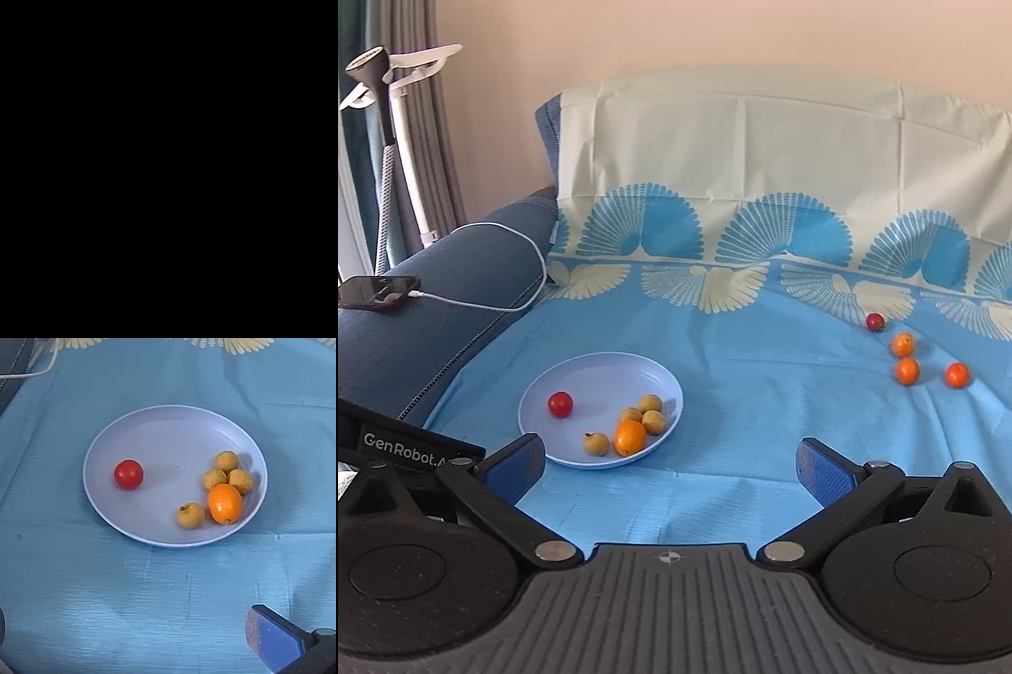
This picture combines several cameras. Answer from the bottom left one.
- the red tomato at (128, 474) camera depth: 14.8 in
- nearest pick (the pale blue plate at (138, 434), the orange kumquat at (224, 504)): the orange kumquat
